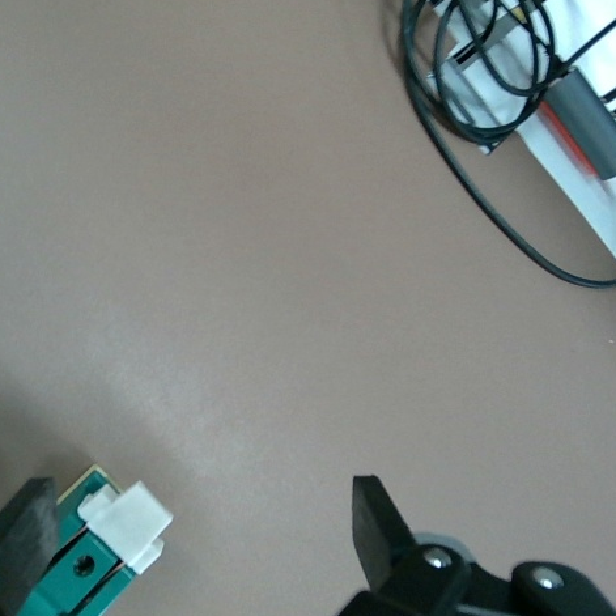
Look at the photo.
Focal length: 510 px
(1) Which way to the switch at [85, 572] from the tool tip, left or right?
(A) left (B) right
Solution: (A)
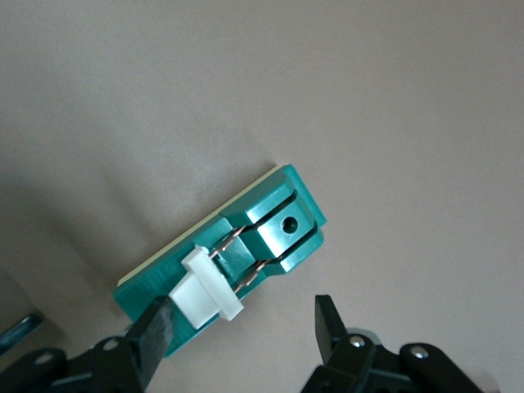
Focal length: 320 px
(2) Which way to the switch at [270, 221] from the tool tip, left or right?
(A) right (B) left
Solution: (A)
